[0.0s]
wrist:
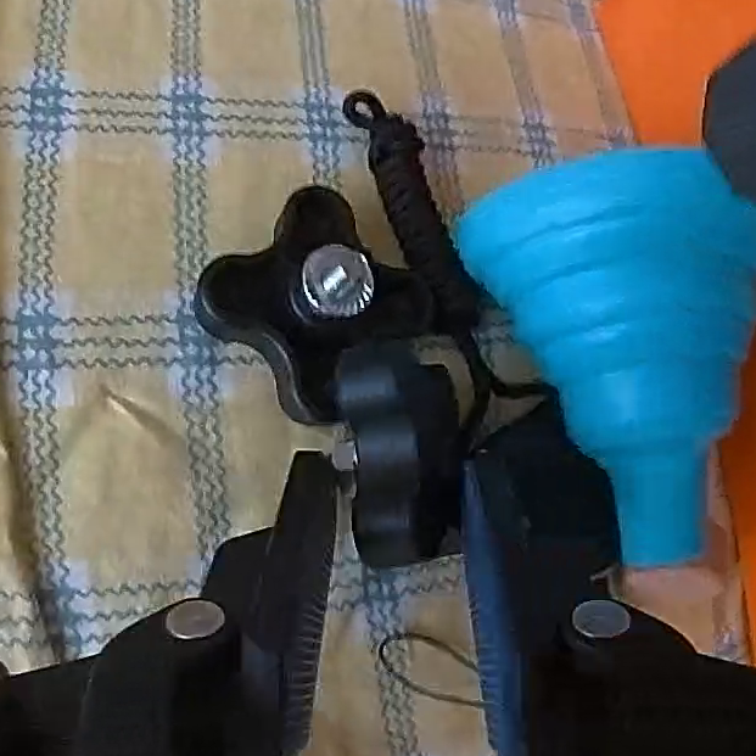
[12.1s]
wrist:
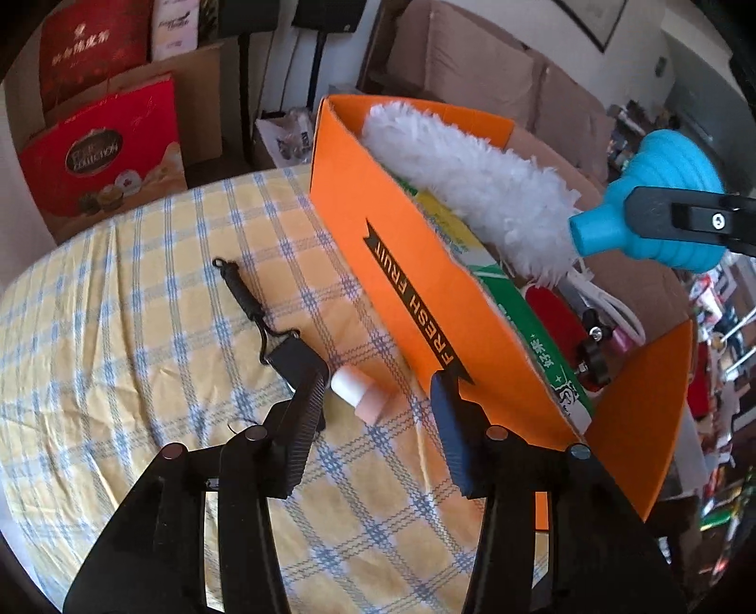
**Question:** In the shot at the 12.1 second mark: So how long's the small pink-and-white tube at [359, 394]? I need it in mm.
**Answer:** 34

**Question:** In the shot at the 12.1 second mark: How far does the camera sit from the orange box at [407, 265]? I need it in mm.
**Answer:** 131

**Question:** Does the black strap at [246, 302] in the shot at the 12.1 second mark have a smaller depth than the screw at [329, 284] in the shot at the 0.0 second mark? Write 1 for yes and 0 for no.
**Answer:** 0

